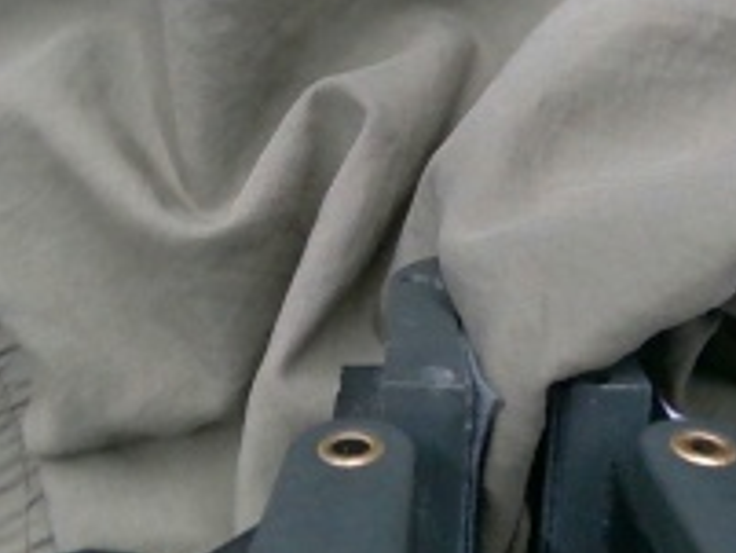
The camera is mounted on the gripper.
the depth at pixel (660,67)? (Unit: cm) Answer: 8.5
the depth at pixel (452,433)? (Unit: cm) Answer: 7.4
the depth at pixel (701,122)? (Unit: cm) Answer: 8.5
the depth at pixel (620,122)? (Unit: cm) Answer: 8.6
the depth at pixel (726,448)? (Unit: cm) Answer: 6.7
